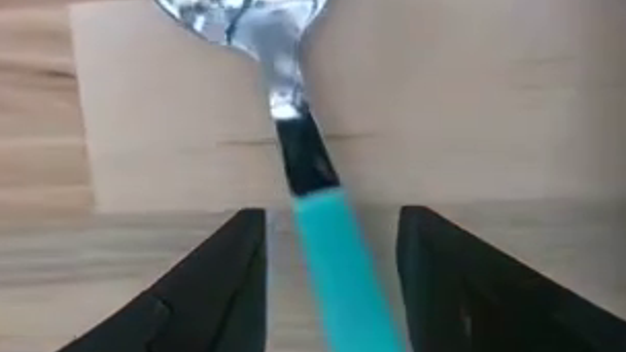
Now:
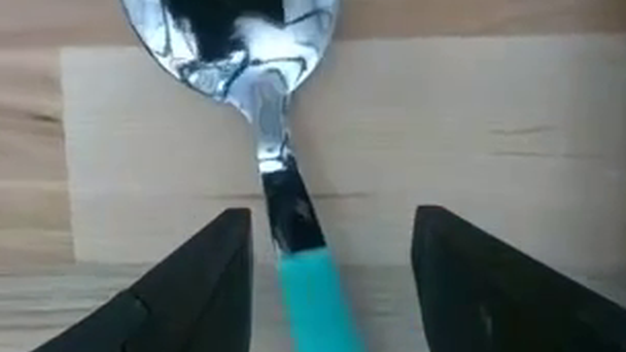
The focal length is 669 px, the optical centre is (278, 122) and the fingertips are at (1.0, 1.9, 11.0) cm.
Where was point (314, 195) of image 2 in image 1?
[328, 138]
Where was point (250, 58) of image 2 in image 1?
out of view
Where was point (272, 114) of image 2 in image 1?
[284, 58]
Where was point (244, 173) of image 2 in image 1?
[256, 119]
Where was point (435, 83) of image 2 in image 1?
[445, 19]
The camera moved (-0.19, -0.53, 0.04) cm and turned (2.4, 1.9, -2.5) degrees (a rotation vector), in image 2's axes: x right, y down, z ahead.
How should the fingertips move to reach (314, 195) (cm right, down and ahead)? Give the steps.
Same point in image 1: (328, 138)
Lens distortion: small
Corrected for the turn = (328, 138) rotated by (-2.4, -1.9, 2.5) degrees = (304, 168)
Disparity in y = 168 - 195 = -27 px
Pixels from centre = 168 - 122 = 46 px
Depth = (focal length * move down - pixels from centre * move ahead) / disparity = (669 * (-0.53) - 46 * 0.04) / (-27) = (-354.57 - 1.84) / (-27) = -356.41 / (-27) = 13.2 cm
Right of the camera = (x - centre x) * depth / focal length = (314 - 278) * 13.2 / 669 = 0.7 cm
Down from the camera = (y - centre y) * depth / focal length = (195 - 122) * 13.2 / 669 = 1.4 cm
Offset = (right, down, depth) - fingertips = (0.7, 1.4, 13.2) - (1.0, 1.9, 11.0) = (-0.3, -0.5, 2.2) cm
Between the fingers? no
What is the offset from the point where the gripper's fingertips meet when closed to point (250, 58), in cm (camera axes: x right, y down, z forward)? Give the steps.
Same point in image 1: out of view, so can't triangulate
Depth ~ 12.0 cm
Right of the camera = (x - centre x) * depth / focal length = (250 - 278) * 12.0 / 669 = -0.5 cm
Down from the camera = (y - centre y) * depth / focal length = (58 - 122) * 12.0 / 669 = -1.1 cm
Offset = (right, down, depth) - fingertips = (-0.5, -1.1, 12.0) - (1.0, 1.9, 11.0) = (-1.5, -3.0, 1.0) cm
Between the fingers? no
